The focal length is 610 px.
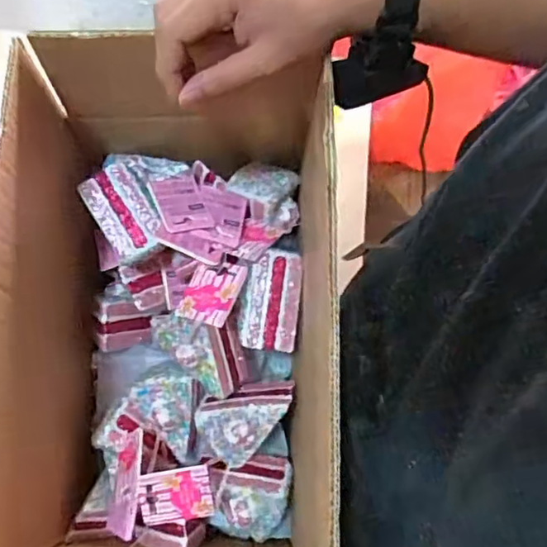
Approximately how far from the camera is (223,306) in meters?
0.521

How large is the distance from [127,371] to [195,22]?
1.189 ft

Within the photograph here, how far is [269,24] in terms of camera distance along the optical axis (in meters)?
0.394

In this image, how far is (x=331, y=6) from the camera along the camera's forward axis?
403 mm

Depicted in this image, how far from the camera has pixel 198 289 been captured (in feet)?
1.745

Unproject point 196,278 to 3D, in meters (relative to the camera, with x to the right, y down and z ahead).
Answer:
(-0.072, 0.004, 0.547)

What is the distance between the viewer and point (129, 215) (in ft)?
1.749

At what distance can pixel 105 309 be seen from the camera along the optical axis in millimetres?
577

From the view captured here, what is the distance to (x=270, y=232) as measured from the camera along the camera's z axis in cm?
57.8

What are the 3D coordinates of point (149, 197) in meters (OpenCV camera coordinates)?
(-0.115, -0.069, 0.546)

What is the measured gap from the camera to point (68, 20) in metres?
2.207

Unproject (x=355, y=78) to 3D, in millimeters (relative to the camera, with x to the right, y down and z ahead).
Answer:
(59, -144, 456)

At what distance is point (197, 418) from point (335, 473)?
0.237 meters

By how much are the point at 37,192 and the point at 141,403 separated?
22.5 centimetres

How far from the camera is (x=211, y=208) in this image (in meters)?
0.560
